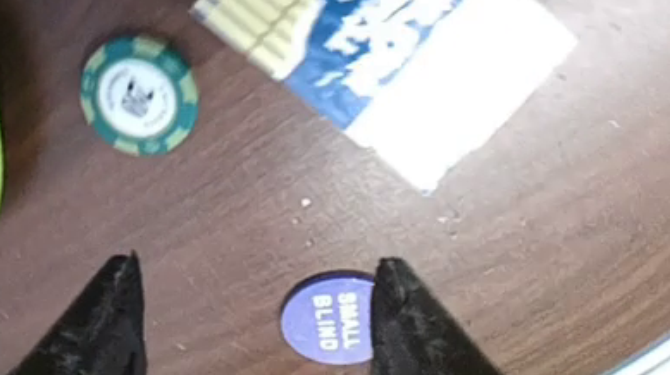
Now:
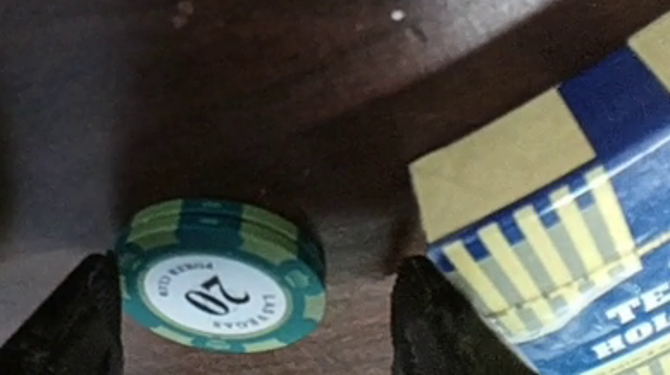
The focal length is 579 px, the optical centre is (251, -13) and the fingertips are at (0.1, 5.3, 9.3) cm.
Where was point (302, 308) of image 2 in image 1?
[181, 92]
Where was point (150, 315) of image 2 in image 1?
[109, 131]
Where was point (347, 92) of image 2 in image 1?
out of view
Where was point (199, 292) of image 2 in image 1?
[127, 98]
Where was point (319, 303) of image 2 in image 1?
[190, 83]
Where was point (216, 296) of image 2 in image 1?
[136, 98]
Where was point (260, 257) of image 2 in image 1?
[145, 51]
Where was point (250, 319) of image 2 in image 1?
[159, 114]
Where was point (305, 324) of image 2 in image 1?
[190, 107]
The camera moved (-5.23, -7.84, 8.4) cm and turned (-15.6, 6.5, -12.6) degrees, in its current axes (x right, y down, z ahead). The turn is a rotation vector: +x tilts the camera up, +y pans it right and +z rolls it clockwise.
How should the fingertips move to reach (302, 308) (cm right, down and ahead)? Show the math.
Match in image 1: (181, 92)
Lens distortion: too large to triangulate
Estimated depth ≈ 9.1 cm
Right of the camera ≈ 0.9 cm
Down from the camera ≈ 5.6 cm
Offset = (right, down, depth) − fingertips = (0.9, 5.6, 9.1) − (0.1, 5.3, 9.3) = (0.8, 0.3, -0.2) cm
Between the fingers? yes
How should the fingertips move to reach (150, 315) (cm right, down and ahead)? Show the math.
Match in image 1: (109, 131)
Lens distortion: too large to triangulate
Estimated depth ≈ 9.7 cm
Right of the camera ≈ -1.9 cm
Down from the camera ≈ 6.2 cm
Offset = (right, down, depth) − fingertips = (-1.9, 6.2, 9.7) − (0.1, 5.3, 9.3) = (-2.0, 0.9, 0.4) cm
Between the fingers? maybe
